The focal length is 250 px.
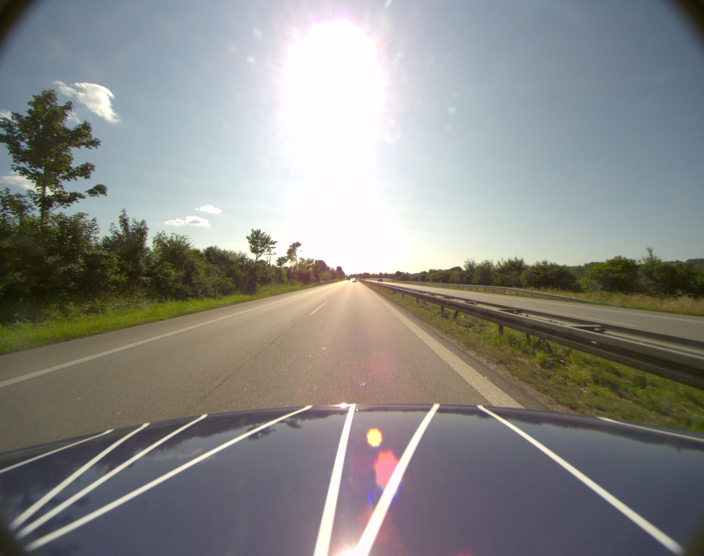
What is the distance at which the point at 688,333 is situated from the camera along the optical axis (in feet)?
24.7

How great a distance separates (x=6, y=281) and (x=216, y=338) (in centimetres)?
856

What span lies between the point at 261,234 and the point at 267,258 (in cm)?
576

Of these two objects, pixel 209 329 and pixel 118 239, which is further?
pixel 118 239

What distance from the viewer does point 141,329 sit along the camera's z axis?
913 cm

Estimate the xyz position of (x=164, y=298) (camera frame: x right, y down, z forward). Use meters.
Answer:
(-12.28, 1.14, 16.09)

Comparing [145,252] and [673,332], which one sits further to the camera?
[145,252]

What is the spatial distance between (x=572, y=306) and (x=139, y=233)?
1039 inches

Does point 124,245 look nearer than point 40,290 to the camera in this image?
No

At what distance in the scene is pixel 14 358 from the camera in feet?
19.7

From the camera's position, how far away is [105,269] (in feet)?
39.7

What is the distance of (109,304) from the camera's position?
11.7m

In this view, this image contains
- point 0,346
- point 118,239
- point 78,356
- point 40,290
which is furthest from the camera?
point 118,239

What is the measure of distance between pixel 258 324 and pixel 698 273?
102 ft

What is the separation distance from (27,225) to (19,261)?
77.2 inches

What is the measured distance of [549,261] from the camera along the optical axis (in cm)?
3249

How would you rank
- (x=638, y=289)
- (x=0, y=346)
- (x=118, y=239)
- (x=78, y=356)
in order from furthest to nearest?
(x=638, y=289)
(x=118, y=239)
(x=0, y=346)
(x=78, y=356)

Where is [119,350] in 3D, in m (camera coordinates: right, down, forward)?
(-5.90, 1.76, 6.23)

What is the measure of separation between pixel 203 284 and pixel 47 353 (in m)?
14.8

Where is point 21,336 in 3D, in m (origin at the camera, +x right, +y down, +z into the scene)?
(-10.38, 1.74, 7.74)

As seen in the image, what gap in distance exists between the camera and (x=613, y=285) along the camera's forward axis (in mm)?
23728

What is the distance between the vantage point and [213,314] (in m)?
12.6

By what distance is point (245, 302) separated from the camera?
1881 centimetres
